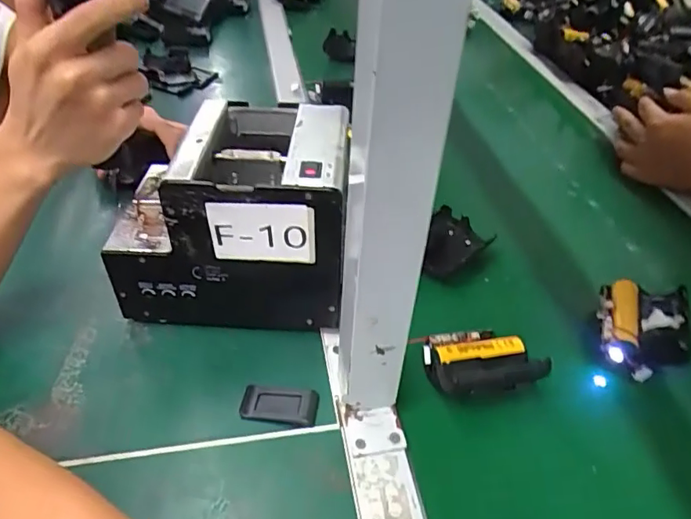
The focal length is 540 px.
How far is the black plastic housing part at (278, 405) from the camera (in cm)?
40.5
